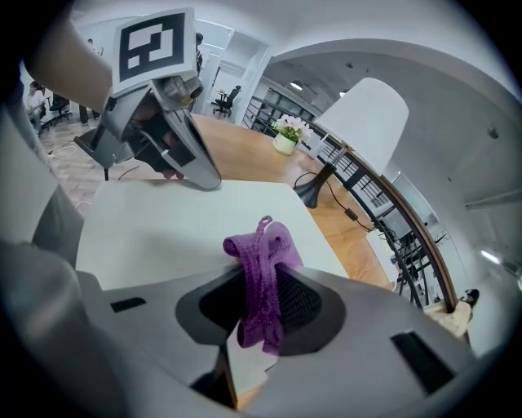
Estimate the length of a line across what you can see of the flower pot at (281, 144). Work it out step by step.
Actual size ≈ 11.1 cm
Edges: (274, 139), (293, 150)
Apparent size = √((293 − 274)² + (150 − 139)²) = 22 px
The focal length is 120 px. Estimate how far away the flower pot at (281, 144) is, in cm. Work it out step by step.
Distance from the camera = focal length × actual size / apparent size = 120 × 11.1 / 22 = 60.5 cm
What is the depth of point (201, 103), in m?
2.272
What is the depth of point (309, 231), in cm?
19.4
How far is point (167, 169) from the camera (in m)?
0.135
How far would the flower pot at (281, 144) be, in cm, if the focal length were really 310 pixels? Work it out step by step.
Distance from the camera = focal length × actual size / apparent size = 310 × 11.1 / 22 = 156.4 cm
